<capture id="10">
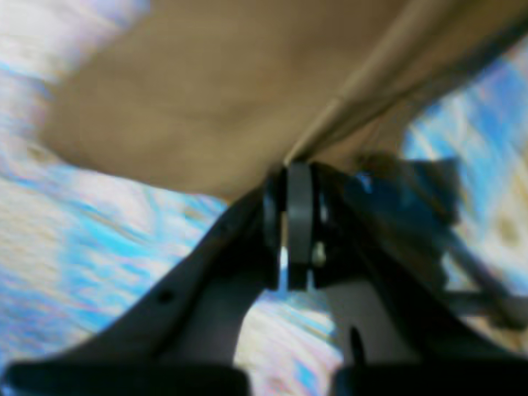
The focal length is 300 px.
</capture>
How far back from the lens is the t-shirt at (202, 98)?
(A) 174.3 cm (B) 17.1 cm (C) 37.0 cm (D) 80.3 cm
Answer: B
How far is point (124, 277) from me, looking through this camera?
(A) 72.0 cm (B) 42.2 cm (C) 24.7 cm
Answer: C
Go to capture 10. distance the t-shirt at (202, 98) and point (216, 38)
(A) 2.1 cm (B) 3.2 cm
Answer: B
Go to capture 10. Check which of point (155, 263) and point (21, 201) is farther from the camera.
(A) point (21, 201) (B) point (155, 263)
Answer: A
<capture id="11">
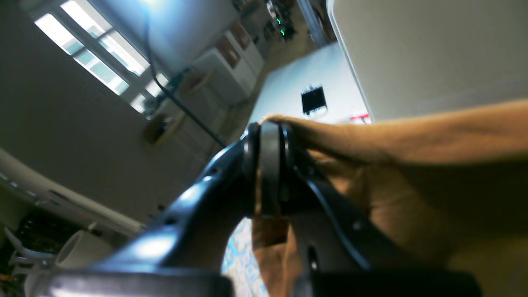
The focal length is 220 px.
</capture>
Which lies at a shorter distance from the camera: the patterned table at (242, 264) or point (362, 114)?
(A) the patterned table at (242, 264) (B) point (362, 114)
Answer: A
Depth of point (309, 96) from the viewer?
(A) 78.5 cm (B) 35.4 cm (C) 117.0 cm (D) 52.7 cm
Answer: C
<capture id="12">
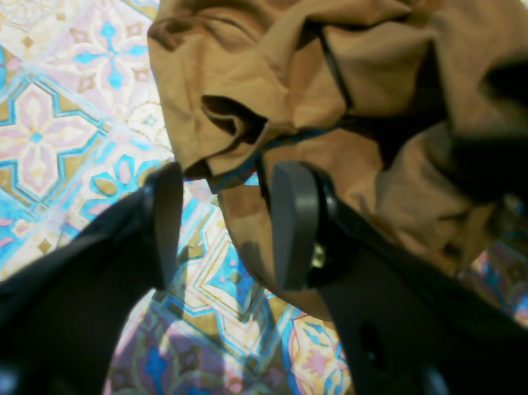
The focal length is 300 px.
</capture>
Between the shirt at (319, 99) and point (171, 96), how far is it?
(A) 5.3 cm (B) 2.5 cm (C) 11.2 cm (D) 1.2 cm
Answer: C
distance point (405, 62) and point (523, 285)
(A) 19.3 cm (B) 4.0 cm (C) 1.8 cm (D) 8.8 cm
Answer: A
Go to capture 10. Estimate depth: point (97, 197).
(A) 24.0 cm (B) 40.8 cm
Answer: A
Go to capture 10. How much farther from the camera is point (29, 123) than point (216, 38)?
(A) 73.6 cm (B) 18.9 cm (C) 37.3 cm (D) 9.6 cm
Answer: D
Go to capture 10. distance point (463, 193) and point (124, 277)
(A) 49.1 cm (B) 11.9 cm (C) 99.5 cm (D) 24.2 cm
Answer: D
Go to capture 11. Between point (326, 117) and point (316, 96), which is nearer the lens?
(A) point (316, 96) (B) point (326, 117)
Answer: B
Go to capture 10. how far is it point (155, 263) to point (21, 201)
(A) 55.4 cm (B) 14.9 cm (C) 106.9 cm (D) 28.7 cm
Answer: B
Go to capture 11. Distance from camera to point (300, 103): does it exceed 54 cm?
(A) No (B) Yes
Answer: B
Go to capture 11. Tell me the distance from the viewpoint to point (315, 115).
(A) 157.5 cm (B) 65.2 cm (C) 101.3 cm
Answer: C
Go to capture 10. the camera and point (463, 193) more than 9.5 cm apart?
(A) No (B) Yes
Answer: B
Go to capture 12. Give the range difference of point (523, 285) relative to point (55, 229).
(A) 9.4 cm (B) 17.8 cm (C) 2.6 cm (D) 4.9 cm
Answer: D
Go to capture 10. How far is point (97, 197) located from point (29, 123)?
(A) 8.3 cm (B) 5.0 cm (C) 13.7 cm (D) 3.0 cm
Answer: A
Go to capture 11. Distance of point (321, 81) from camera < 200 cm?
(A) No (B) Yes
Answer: B
